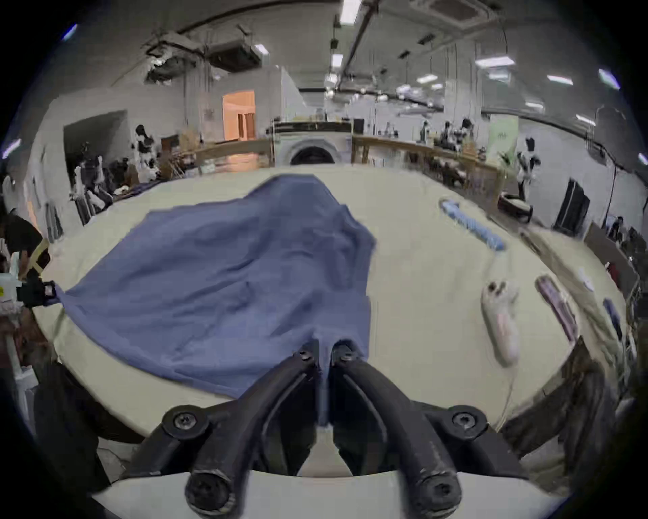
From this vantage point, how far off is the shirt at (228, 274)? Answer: 248 millimetres
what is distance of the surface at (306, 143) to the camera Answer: 1254 millimetres
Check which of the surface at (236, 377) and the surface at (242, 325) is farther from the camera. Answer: The surface at (242, 325)
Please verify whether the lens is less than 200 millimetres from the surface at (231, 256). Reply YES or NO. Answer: NO
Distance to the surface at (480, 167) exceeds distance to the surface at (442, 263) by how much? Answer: 943 millimetres
